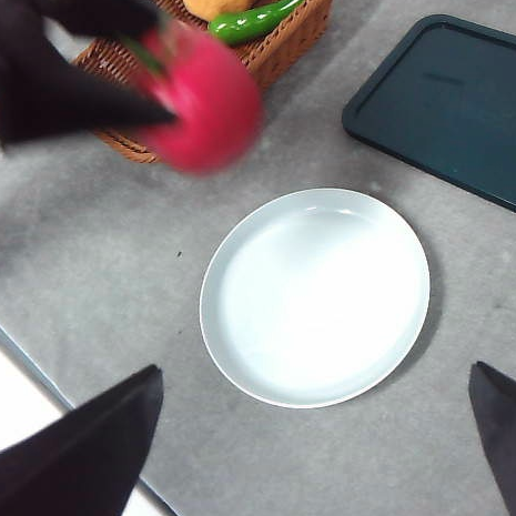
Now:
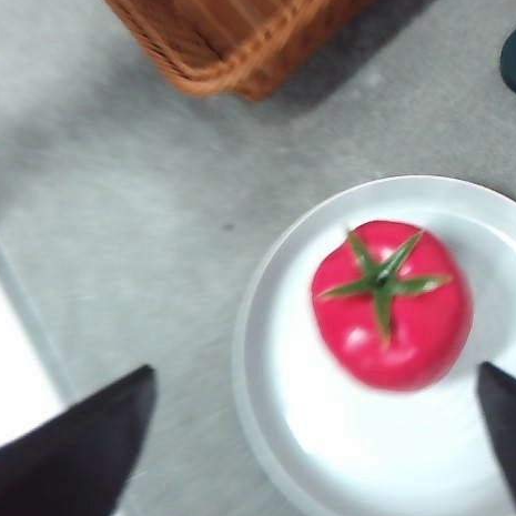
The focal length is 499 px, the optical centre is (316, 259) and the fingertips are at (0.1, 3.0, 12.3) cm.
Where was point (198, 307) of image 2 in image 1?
[163, 312]
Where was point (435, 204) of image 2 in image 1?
[317, 206]
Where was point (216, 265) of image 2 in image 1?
[173, 281]
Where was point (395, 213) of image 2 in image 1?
[294, 217]
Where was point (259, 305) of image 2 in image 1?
[211, 294]
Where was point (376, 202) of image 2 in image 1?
[280, 213]
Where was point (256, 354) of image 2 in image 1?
[216, 326]
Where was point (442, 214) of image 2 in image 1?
[323, 212]
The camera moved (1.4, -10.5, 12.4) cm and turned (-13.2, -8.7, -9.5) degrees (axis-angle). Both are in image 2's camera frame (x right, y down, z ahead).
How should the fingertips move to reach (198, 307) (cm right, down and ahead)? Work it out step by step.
Match in image 1: (163, 312)
Lens distortion: small
Corrected for the turn = (163, 312) rotated by (13.2, 8.7, 9.5) degrees = (245, 178)
Parallax in y = 178 - 307 = -129 px
Pixels from centre = 178 - 259 = -81 px
Depth = (focal length * move down - pixels from centre * move ahead) / parallax = (499 * (-10.5) - (-81) * 12.4) / (-129) = (-5239.5 - (-1004.4)) / (-129) = -4235.1 / (-129) = 32.8 cm
Right of the camera = (x - centre x) * depth / focal length = (198 - 316) * 32.8 / 499 = -7.8 cm
Down from the camera = (y - centre y) * depth / focal length = (307 - 259) * 32.8 / 499 = 3.2 cm
Offset = (right, down, depth) - fingertips = (-7.8, 3.2, 32.8) - (0.1, 3.0, 12.3) = (-7.9, 0.2, 20.5) cm
Between the fingers? no
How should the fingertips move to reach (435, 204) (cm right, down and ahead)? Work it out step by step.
Match in image 1: (317, 206)
Lens distortion: small
Corrected for the turn = (317, 206) rotated by (13.2, 8.7, 9.5) degrees = (415, 91)
Parallax in y = 91 - 204 = -113 px
Pixels from centre = 91 - 259 = -168 px
Depth = (focal length * move down - pixels from centre * move ahead) / parallax = (499 * (-10.5) - (-168) * 12.4) / (-113) = (-5239.5 - (-2083.2)) / (-113) = -3156.3 / (-113) = 27.9 cm
Right of the camera = (x - centre x) * depth / focal length = (435 - 316) * 27.9 / 499 = 6.7 cm
Down from the camera = (y - centre y) * depth / focal length = (204 - 259) * 27.9 / 499 = -3.1 cm
Offset = (right, down, depth) - fingertips = (6.7, -3.1, 27.9) - (0.1, 3.0, 12.3) = (6.6, -6.1, 15.6) cm
Between the fingers? no
